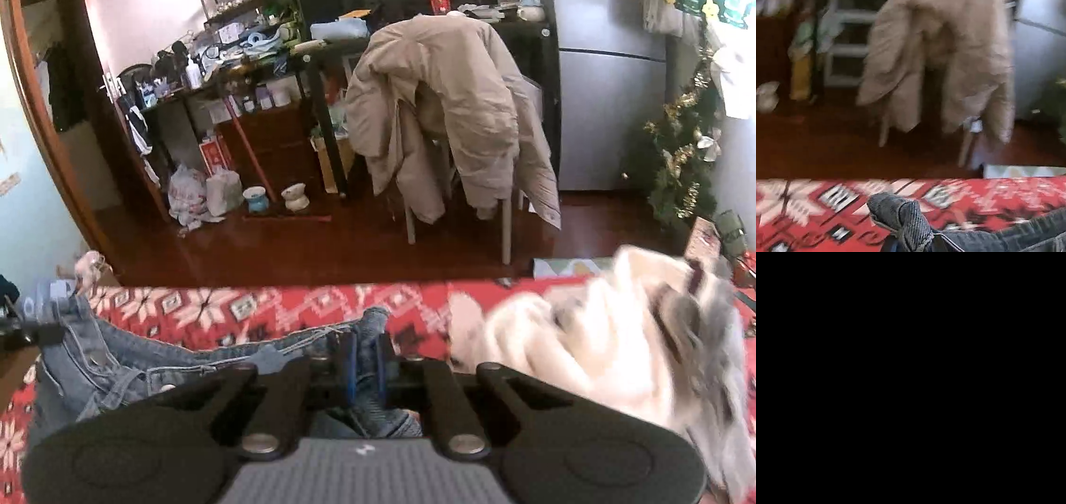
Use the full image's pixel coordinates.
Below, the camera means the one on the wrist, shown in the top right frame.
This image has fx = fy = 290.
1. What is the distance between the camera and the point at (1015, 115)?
168.2 centimetres
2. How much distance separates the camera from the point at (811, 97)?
144.9 centimetres
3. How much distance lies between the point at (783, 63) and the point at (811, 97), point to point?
25.1 centimetres
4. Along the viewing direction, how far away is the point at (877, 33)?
92.9 centimetres
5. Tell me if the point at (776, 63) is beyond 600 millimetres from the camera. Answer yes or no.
yes
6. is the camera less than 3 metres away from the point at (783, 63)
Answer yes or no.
yes
